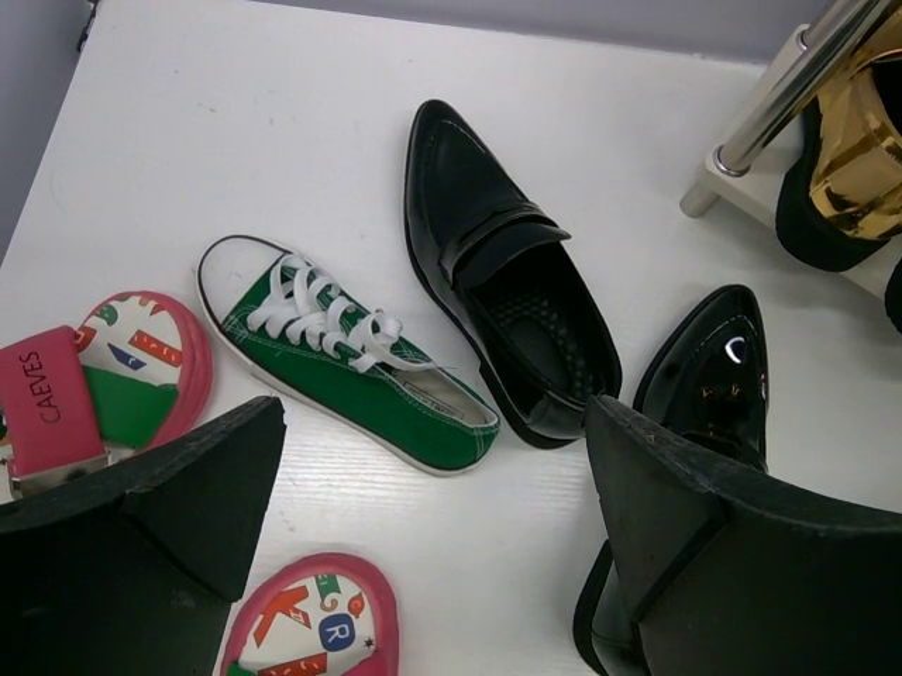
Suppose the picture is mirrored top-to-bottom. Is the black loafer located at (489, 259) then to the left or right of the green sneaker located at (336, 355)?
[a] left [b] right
[b]
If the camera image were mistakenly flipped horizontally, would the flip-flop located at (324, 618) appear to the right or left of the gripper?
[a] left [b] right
[b]
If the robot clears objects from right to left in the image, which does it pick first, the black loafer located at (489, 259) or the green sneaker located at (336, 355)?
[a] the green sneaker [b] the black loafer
[b]
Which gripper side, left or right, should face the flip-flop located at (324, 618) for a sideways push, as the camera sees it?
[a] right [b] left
[b]
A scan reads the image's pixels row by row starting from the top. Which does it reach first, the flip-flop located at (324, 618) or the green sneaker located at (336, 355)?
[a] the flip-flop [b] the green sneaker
[b]
